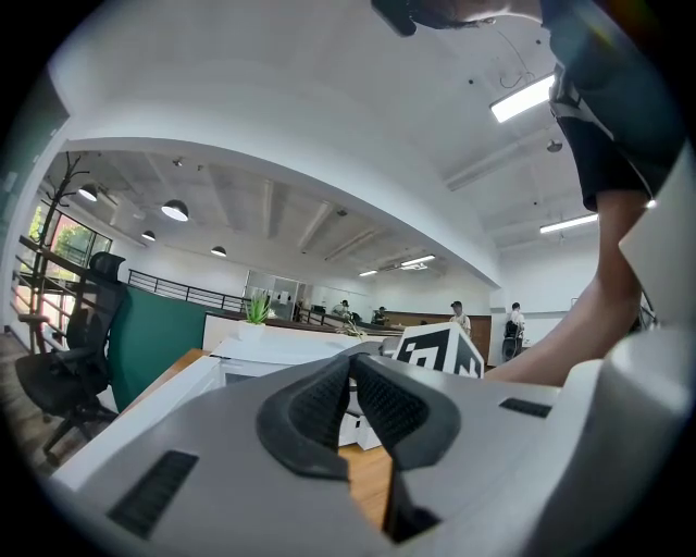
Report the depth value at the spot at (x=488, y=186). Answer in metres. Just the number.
2.18
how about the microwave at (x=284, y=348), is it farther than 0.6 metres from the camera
No.
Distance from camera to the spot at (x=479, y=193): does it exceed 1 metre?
Yes.
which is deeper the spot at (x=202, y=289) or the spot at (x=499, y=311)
spot at (x=202, y=289)
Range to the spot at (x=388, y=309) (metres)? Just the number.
6.08
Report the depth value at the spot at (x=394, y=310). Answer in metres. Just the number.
5.70
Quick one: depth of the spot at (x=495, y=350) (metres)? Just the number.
3.14
